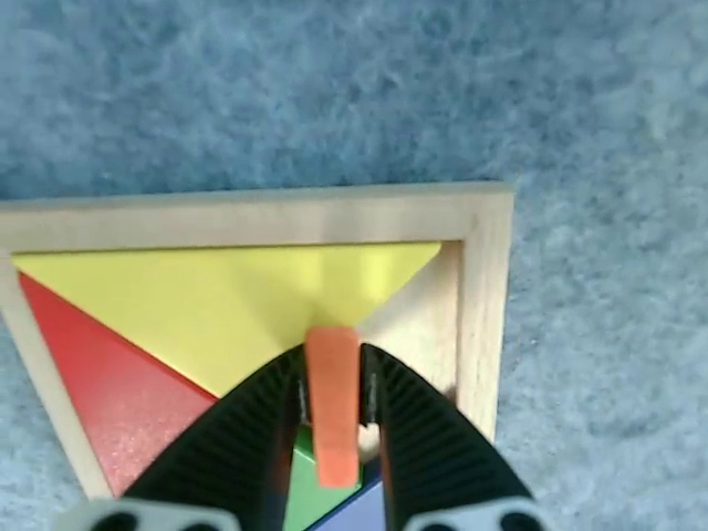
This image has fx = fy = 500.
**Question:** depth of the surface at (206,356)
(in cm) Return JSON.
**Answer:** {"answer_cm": 12.1}

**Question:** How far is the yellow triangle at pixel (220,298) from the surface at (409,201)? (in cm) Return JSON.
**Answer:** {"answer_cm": 4.9}

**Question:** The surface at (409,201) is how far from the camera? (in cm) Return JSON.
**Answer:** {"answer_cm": 10.2}

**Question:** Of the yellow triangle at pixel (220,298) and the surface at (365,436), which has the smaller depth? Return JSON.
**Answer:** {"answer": "yellow triangle at pixel (220,298)"}

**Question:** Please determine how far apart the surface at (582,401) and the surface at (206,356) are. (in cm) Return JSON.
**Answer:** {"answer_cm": 9.9}

